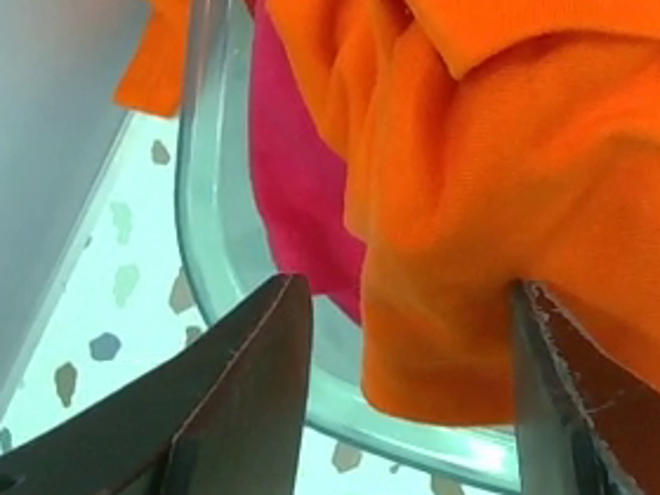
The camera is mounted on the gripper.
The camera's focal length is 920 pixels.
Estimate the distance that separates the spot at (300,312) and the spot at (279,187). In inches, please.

6.8in

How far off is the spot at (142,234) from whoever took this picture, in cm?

40.3cm

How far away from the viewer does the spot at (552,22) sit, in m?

0.130m

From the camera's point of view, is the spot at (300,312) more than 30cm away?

no

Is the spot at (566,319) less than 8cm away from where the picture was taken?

no

